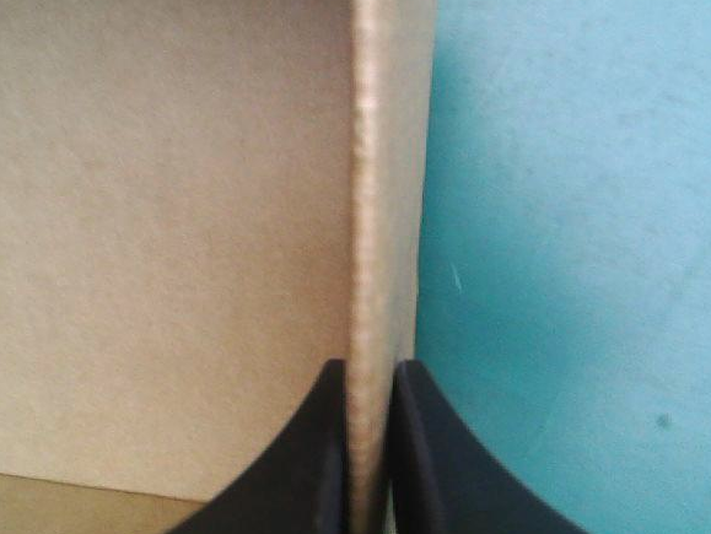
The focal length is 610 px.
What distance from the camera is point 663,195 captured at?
178 mm

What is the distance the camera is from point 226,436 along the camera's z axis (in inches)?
8.34

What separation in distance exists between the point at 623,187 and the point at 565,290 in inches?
1.39

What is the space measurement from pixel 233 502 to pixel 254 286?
12.9cm

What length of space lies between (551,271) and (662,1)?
85 mm

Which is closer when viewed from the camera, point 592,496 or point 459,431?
point 459,431

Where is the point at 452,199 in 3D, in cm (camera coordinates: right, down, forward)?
(3.1, -2.2, 19.2)

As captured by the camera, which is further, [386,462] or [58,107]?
[58,107]

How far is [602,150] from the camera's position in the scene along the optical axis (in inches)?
7.12

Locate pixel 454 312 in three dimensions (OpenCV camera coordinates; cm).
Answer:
(3.2, 1.5, 19.6)

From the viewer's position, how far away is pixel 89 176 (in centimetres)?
19.9

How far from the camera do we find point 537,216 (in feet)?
0.613

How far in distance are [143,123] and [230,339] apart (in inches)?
2.93

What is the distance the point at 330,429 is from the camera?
0.092 metres

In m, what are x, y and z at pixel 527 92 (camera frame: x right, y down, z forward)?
(0.053, -0.054, 0.184)

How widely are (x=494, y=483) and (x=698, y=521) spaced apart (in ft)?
0.474

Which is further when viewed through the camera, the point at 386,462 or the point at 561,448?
the point at 561,448

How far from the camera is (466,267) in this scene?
193mm

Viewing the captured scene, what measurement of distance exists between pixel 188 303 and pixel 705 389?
0.535 feet

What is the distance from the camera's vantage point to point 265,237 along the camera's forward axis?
0.639 feet

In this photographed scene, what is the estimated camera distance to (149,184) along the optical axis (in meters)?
0.196
